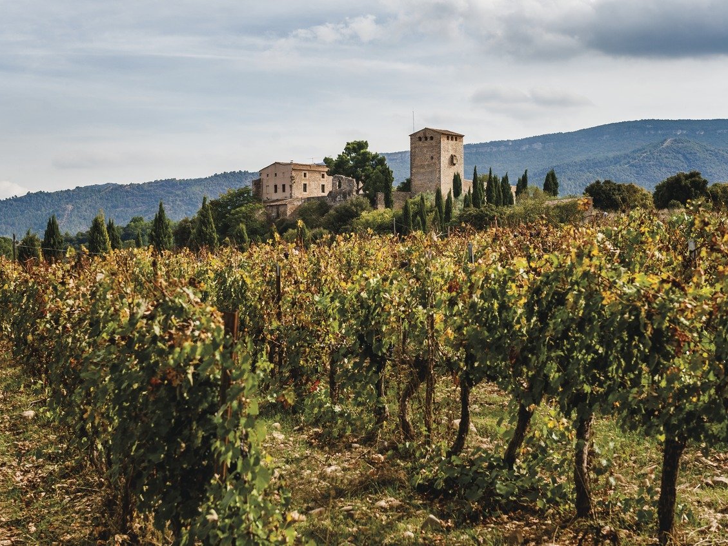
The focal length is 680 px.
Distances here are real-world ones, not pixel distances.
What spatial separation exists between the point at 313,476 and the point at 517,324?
2.52m

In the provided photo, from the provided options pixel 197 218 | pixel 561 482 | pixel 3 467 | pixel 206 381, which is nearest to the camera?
pixel 206 381

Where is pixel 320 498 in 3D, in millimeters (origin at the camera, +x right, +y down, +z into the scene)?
(-382, 1973, 5906)

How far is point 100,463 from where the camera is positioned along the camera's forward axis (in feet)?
19.5

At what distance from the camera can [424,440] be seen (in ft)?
22.1

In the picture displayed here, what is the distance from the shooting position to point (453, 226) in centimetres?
4300

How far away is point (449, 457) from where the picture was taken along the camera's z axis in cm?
618

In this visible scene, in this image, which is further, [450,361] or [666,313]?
[450,361]

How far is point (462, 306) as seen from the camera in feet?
19.4

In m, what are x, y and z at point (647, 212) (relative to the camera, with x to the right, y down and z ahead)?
(4.04, -0.87, 9.74)

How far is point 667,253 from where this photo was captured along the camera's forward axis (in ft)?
25.9

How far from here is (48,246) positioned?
40.8 meters

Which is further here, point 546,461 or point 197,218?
point 197,218

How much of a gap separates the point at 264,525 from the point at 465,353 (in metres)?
2.81

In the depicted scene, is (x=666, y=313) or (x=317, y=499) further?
(x=317, y=499)

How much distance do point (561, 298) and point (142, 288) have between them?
24.8 feet

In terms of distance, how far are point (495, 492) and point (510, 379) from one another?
921mm

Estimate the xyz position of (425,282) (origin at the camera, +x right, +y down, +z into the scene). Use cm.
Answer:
(60, 9, 663)

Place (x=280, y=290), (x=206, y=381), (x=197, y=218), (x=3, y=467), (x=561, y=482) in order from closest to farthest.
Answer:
(x=206, y=381) → (x=561, y=482) → (x=3, y=467) → (x=280, y=290) → (x=197, y=218)

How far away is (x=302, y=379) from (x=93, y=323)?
361 centimetres

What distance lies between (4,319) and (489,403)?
9.85 meters

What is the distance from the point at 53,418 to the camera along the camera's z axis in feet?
20.1

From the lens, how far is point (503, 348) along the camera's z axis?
526 centimetres
